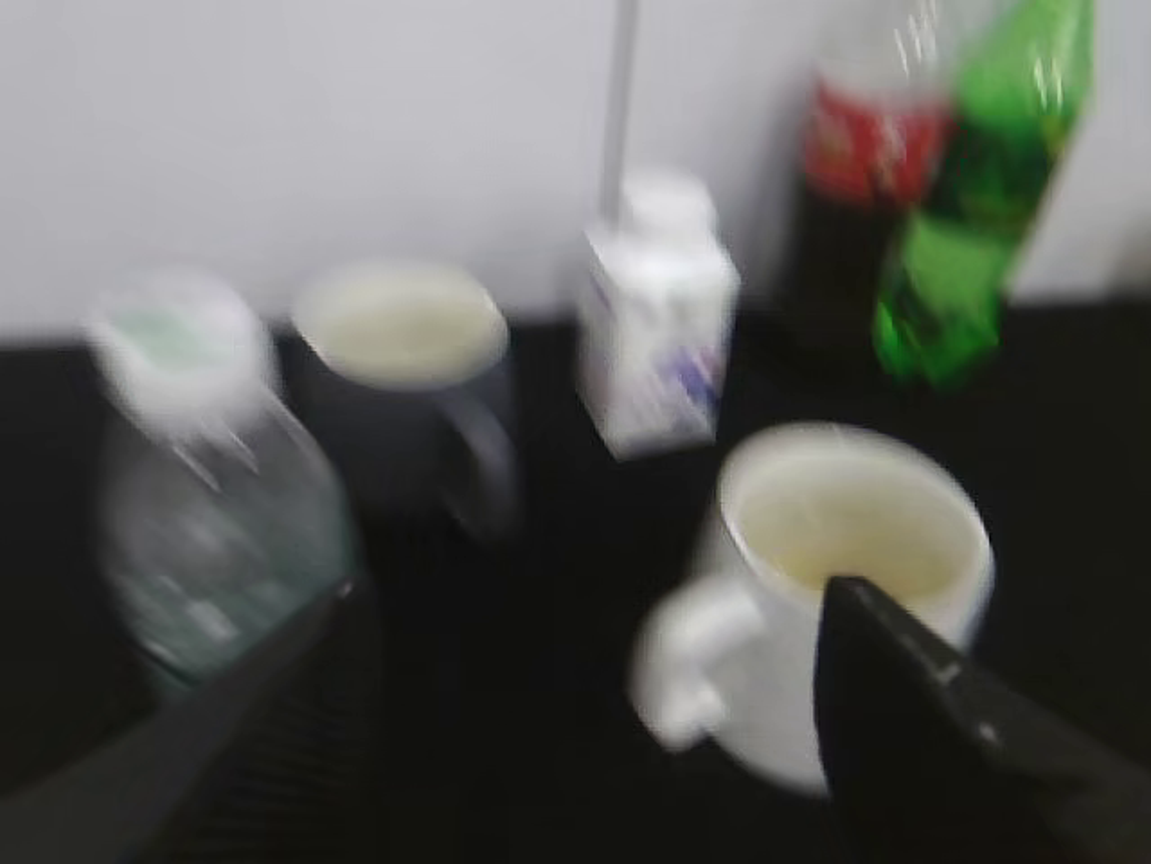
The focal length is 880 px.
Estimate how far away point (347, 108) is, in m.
0.424
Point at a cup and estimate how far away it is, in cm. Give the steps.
Pixel: (817, 503)
Edge pixels: (742, 763), (901, 445)
Apparent size = sqrt((901 - 742)**2 + (763 - 445)**2) = 356 px
Physical size ~ 11.9 cm
Depth = focal length * physical size / apparent size = 880 * 11.9 / 356 = 29.4 cm
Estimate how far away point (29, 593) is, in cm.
33.3
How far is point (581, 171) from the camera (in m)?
0.465
